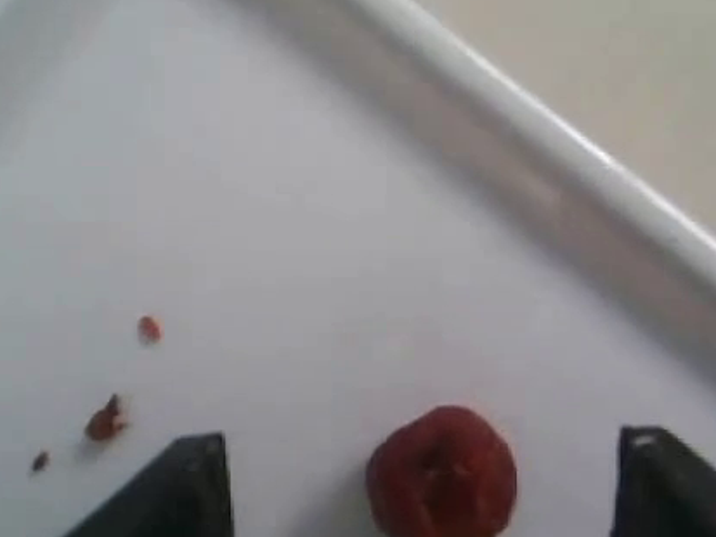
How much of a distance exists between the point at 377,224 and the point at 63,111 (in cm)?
6.3

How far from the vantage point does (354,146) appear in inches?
6.21

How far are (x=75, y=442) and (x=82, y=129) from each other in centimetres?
5.9

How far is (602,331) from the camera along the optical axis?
15.2 cm

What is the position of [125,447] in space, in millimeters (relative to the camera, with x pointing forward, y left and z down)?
(163, 43, 33)

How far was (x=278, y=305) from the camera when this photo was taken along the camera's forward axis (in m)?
0.159

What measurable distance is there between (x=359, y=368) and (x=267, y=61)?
0.195 ft

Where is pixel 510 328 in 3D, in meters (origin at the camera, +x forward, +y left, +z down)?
(0.154, -0.028, 0.011)

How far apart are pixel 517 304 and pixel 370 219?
0.031 metres

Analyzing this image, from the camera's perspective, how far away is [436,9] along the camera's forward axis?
0.156 meters

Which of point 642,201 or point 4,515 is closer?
point 642,201

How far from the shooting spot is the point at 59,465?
165 mm

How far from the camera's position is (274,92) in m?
0.160

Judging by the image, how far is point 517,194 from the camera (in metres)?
0.153

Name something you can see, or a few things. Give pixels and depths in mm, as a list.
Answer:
- loose date (442, 480): 135 mm

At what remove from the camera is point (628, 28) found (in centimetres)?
15.3
